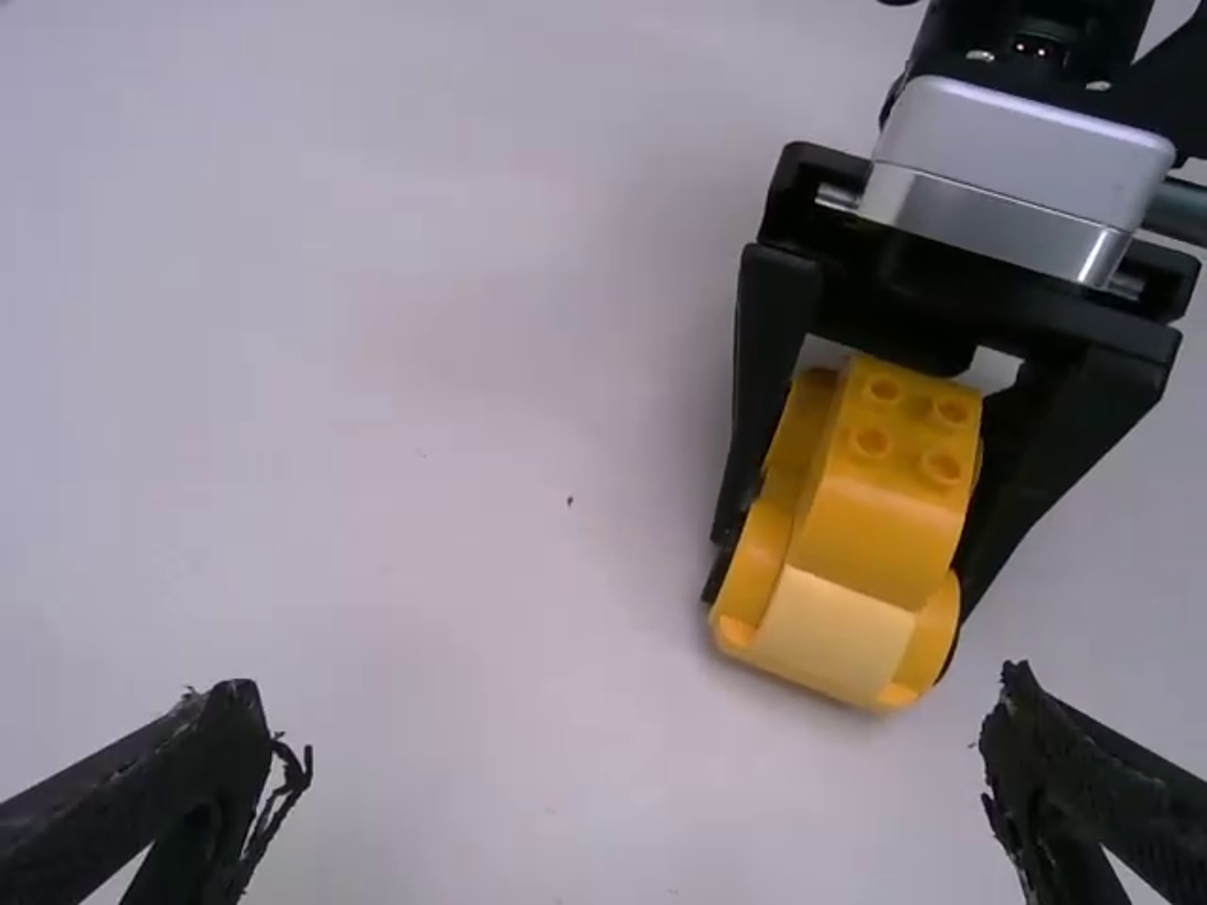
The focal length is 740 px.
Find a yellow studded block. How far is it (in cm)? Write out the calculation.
Pixel: (840, 592)
Edges: (811, 684), (921, 376)
Size in the image = √((921 − 811)² + (684 − 376)²) = 327 px
Real size ≈ 8.1 cm
Distance = focal length × real size ÷ size in the image = 740 × 8.1 ÷ 327 = 18.3 cm
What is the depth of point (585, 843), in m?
0.172
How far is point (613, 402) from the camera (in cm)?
24.1
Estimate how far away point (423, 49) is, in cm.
34.5
